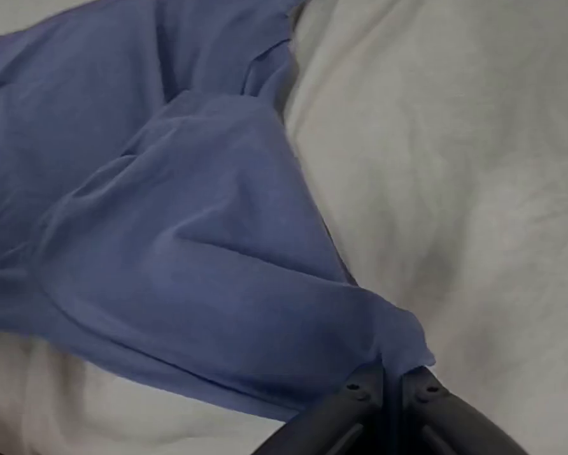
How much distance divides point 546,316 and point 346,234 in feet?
0.384

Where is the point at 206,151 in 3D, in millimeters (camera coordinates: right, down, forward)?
(-47, -44, 213)

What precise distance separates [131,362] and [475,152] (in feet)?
0.778

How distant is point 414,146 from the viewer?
0.217 metres

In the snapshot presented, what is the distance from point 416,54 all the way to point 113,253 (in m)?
0.271

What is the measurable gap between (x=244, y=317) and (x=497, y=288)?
12.5 centimetres

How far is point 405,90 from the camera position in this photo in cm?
24.6

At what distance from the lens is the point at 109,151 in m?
0.267

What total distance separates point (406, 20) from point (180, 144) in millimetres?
242

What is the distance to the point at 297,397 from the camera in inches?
5.93

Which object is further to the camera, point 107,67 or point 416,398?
point 107,67

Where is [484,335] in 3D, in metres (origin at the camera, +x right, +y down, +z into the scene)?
(0.094, 0.055, 0.152)

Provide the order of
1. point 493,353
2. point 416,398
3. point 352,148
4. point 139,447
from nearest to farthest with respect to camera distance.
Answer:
point 416,398, point 493,353, point 139,447, point 352,148

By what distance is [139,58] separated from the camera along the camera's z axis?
0.308 metres

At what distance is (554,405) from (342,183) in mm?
172

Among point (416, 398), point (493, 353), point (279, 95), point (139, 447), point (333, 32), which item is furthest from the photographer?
point (333, 32)

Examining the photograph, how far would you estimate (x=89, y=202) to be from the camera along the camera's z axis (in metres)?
0.212

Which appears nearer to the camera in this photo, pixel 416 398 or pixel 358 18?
pixel 416 398

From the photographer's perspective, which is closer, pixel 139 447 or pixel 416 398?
pixel 416 398

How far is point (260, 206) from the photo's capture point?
0.190 m

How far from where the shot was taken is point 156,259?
18.6cm

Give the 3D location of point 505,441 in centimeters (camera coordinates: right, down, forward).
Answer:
(4.2, 4.6, 5.6)

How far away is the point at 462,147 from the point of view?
0.684ft
